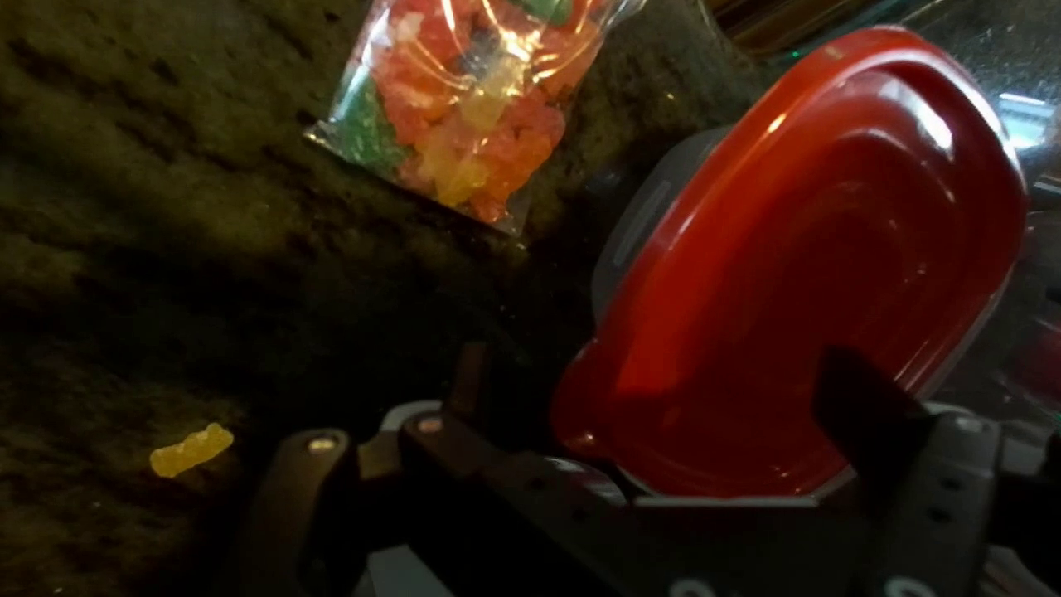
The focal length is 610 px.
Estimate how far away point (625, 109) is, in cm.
24.6
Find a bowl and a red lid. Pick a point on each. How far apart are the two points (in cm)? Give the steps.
Bowl: at (634, 223), depth ≈ 26.6 cm
Red lid: at (796, 249), depth ≈ 18.4 cm
Difference in the image plane ≈ 4.0 cm
Depth difference = 26.6 - 18.4 = 8.2 cm
Total distance = √(difference in the image plane² + depth difference²) = √(4.0² + 8.2²) = 9.1 cm
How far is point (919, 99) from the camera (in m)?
0.172
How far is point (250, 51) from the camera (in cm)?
18.9
